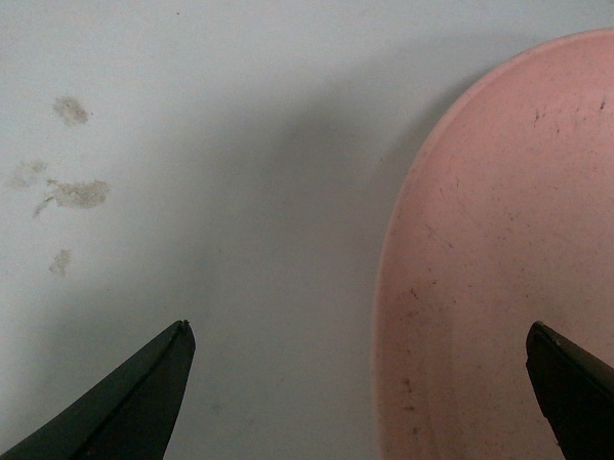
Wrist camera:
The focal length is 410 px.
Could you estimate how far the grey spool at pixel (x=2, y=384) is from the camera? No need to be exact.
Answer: No grey spool in view, so I can't say.
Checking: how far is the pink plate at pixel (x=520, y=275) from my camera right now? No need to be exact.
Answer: Maybe 5 inches.
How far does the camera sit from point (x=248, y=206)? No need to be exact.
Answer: Close to 5 inches.
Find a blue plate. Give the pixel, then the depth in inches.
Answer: This image doesn't seem to have a blue plate in it.
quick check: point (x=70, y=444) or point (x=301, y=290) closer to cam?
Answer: Going with point (x=70, y=444).
